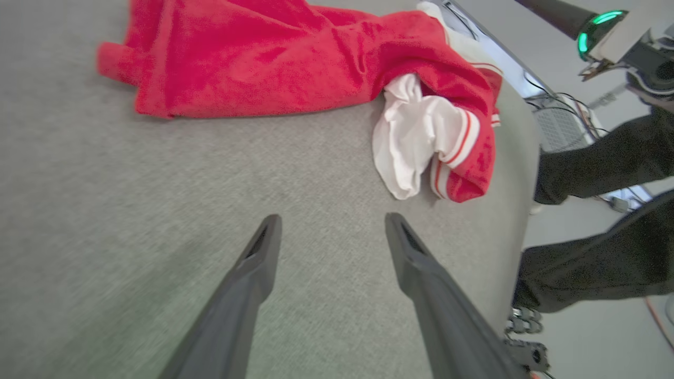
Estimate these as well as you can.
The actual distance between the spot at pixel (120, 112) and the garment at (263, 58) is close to 9.9 centimeters.
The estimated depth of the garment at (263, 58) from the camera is 18.5 centimeters.
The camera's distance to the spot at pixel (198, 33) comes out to 16.6 centimeters.
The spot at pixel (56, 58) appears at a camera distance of 16.4 centimeters.
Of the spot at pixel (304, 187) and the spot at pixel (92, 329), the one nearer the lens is the spot at pixel (92, 329).
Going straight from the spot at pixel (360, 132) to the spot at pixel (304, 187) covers 8.1 centimeters.
